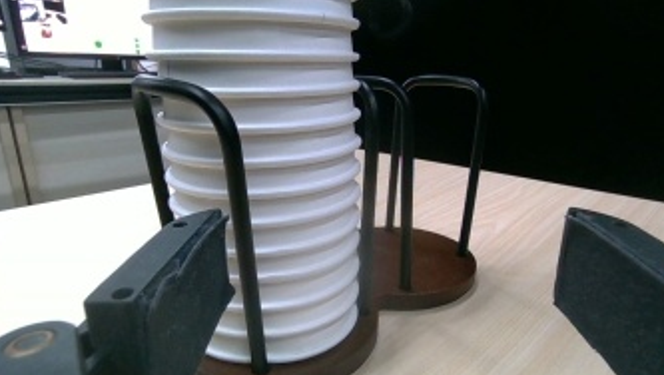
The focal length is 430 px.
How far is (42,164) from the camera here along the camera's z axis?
1.326 m

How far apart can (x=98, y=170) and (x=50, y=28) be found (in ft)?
1.709

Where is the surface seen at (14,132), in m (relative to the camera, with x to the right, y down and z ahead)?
(-0.893, -0.153, 1.257)

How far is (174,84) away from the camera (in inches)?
5.74

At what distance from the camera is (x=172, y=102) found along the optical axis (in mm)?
165

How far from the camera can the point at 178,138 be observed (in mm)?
169

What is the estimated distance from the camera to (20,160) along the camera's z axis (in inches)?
50.37

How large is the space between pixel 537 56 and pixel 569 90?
118 mm

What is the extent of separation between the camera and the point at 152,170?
19.5 centimetres

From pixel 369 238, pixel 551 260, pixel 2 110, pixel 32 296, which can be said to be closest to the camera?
pixel 369 238

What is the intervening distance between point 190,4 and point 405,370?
0.578 feet

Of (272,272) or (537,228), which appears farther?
(537,228)

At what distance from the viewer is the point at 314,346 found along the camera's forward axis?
0.189 m

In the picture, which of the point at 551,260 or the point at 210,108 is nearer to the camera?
the point at 210,108

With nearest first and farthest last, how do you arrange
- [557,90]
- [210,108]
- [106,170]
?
1. [210,108]
2. [557,90]
3. [106,170]

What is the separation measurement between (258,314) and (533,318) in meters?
0.163

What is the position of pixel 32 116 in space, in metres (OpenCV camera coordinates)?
(-0.859, -0.202, 1.282)

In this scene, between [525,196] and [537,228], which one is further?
[525,196]

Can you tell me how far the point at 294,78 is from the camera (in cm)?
15.8

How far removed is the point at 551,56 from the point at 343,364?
103.4cm

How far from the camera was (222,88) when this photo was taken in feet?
0.505

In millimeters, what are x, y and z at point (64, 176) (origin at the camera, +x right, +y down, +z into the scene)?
(-828, -33, 1372)

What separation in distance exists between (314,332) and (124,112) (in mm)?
1454
